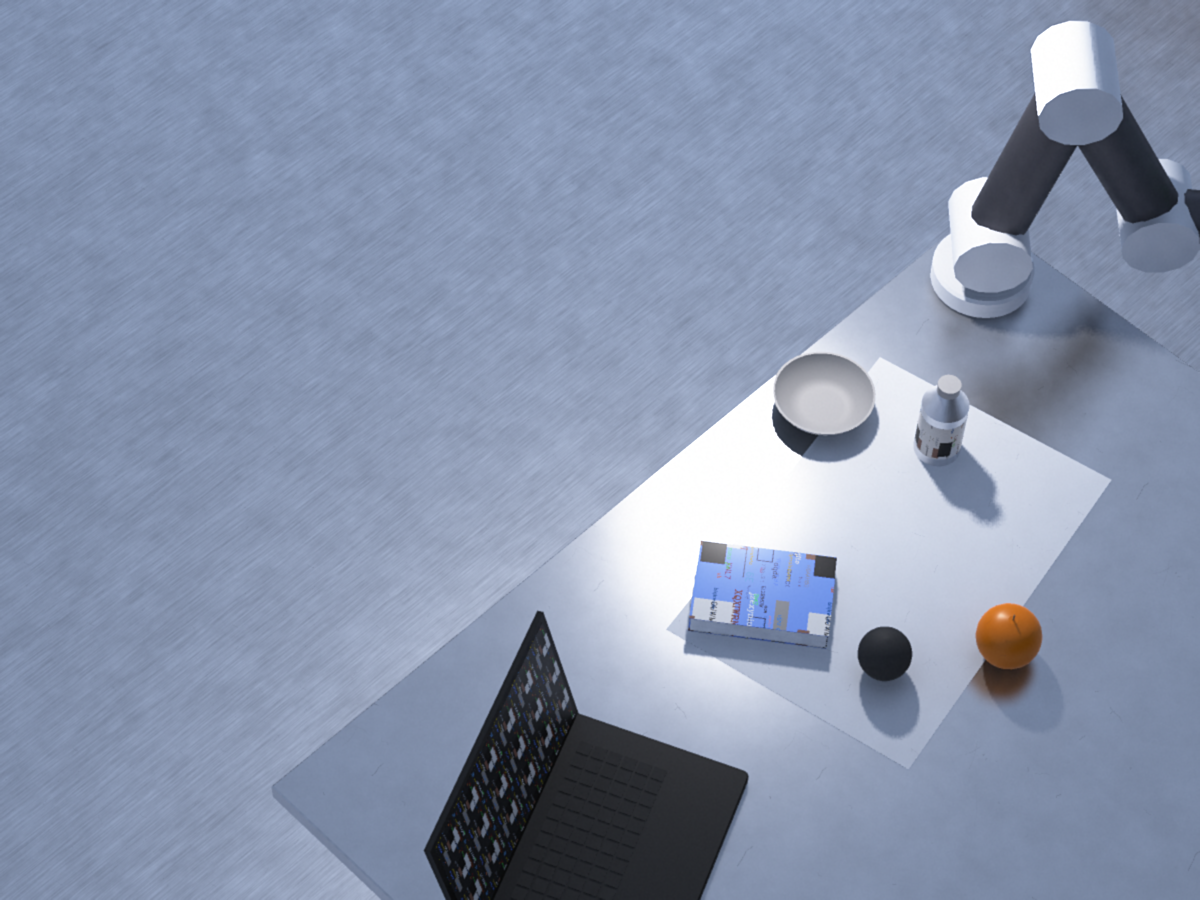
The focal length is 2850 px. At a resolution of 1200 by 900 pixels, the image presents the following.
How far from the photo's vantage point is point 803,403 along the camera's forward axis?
12.270 ft

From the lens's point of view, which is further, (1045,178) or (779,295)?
(779,295)

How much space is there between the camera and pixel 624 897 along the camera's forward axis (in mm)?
3304

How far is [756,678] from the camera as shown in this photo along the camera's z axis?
3496 millimetres

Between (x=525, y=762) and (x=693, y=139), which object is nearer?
(x=525, y=762)

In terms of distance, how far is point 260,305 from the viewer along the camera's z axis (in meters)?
4.648

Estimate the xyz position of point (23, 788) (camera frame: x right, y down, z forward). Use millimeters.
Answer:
(-834, 490, 4116)

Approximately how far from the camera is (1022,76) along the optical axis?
499.0 centimetres

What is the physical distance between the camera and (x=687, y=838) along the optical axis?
3.351 metres

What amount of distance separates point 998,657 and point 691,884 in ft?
1.577

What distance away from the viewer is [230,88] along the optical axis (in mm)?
4927

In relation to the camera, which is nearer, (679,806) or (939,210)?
(679,806)

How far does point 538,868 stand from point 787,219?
1746 mm

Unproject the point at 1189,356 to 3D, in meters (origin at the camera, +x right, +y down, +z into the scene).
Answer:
(0.960, -0.152, 4.633)

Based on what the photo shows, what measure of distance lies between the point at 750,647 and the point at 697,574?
113 millimetres

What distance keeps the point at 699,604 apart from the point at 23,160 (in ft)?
6.009

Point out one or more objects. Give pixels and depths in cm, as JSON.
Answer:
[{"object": "ball", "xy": [884, 653], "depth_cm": 344.8}, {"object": "bowl", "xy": [824, 393], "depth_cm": 375.0}]

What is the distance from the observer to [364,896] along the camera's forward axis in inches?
158.58
